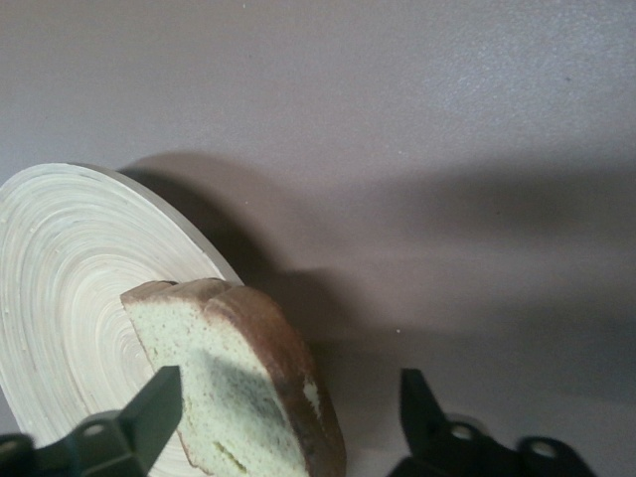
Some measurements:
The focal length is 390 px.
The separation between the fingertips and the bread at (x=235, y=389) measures twenty-six millimetres.
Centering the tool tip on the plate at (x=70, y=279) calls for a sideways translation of one hundred seventy millimetres to the left.
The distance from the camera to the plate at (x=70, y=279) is two hundred seventy-seven millimetres.
